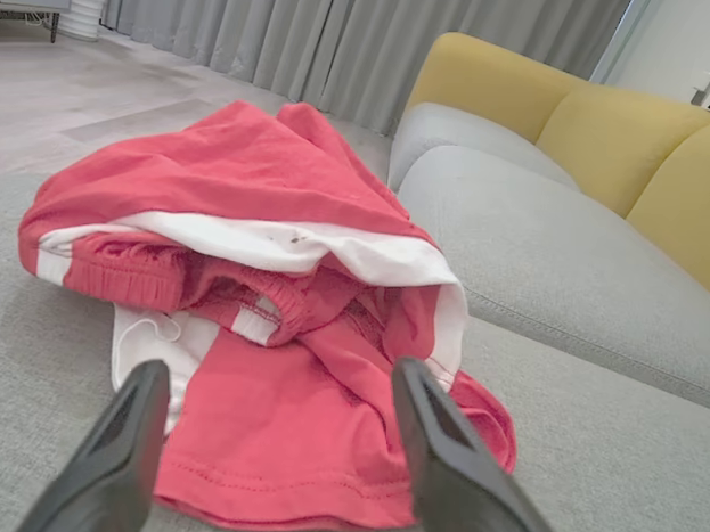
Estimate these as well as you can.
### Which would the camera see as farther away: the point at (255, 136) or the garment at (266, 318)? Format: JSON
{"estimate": "point at (255, 136)"}

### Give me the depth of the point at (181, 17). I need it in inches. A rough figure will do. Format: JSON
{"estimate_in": 141}

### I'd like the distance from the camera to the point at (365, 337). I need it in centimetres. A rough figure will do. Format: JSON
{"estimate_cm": 29}

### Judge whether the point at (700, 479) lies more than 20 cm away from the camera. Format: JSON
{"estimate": true}

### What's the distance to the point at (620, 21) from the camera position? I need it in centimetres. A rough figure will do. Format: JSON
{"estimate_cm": 347}

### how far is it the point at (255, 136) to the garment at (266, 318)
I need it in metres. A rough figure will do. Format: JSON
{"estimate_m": 0.10}

